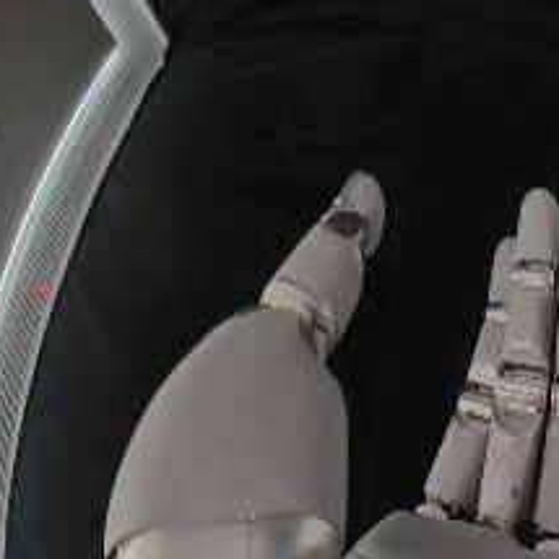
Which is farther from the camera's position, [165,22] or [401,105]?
[165,22]

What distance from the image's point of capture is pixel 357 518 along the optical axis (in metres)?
0.557

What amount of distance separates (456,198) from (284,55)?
748 millimetres

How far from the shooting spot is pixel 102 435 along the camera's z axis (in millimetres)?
961

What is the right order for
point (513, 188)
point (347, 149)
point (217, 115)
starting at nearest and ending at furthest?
point (513, 188)
point (347, 149)
point (217, 115)

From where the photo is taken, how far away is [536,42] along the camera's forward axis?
669mm

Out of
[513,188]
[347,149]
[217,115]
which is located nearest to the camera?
[513,188]

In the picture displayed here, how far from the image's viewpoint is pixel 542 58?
2.125 feet

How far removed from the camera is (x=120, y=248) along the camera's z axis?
119.9 cm

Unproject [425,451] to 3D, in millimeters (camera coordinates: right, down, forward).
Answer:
(236, 236, 533)

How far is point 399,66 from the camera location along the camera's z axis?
85.7 centimetres

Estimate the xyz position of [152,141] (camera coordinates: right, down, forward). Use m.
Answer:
(-0.511, -0.418, 1.353)

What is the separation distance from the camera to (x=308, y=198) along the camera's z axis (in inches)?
33.14

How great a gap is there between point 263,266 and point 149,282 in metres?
0.410

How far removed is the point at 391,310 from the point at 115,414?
789 millimetres

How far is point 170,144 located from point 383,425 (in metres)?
1.073

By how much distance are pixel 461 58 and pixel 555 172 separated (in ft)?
1.219

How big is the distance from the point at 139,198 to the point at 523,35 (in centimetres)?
126.7

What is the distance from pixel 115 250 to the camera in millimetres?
1215

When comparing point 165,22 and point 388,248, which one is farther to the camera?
point 165,22

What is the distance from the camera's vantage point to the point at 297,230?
0.821m

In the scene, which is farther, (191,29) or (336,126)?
(191,29)

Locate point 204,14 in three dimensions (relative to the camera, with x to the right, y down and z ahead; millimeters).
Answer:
(-396, -930, 1469)
